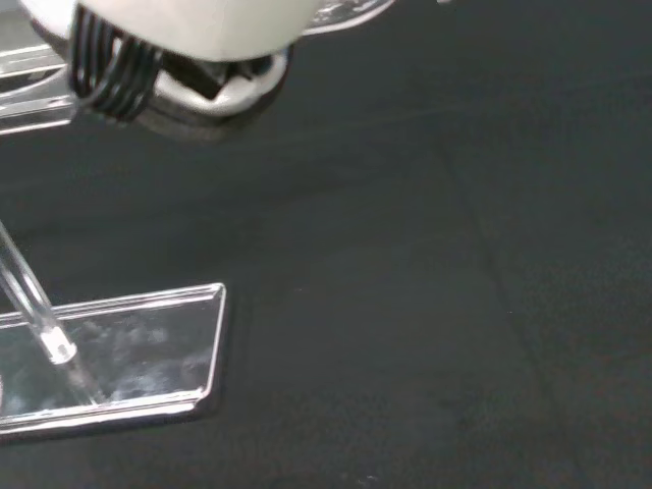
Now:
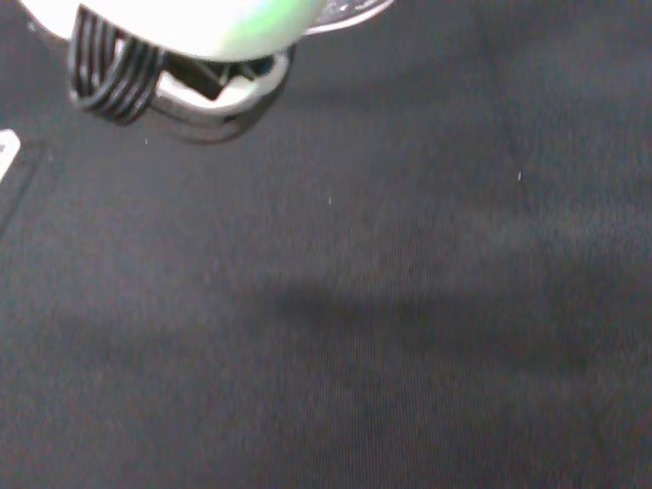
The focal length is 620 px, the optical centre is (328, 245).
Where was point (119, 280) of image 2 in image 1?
[316, 363]
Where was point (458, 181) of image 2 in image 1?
[486, 311]
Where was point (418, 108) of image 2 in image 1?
[456, 272]
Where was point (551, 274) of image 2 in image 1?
[537, 355]
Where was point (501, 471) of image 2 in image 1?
[529, 435]
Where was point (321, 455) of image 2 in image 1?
[449, 435]
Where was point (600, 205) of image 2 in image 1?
[554, 323]
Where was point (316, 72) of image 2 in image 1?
[393, 250]
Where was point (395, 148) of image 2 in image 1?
[449, 293]
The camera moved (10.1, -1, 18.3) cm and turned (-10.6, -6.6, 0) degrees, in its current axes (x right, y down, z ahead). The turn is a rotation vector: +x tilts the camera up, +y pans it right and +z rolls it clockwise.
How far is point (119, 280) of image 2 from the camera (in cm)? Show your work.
Same point in image 1: (316, 363)
Lens distortion: small
Without the rotation = (316, 363) rotated by (10.6, 6.6, 0) degrees = (387, 247)
Disparity in x = 387 - 119 = 268 px
Pixels from centre = 387 - 328 = 59 px
Depth = (focal length * move right - pixels from centre * move ahead) / disparity = (620 * 10.1 - 59 * 18.3) / 268 = (6262 - 1079.7) / 268 = 5182.3 / 268 = 19.3 cm
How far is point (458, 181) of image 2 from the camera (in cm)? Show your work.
Same point in image 1: (486, 311)
Lens distortion: small
Without the rotation = (486, 311) rotated by (10.6, 6.6, 0) degrees = (564, 196)
Disparity in x = 564 - 458 = 106 px
Pixels from centre = 564 - 328 = 236 px
Depth = (focal length * move right - pixels from centre * move ahead) / disparity = (620 * 10.1 - 236 * 18.3) / 106 = (6262 - 4318.8) / 106 = 1943.2 / 106 = 18.3 cm
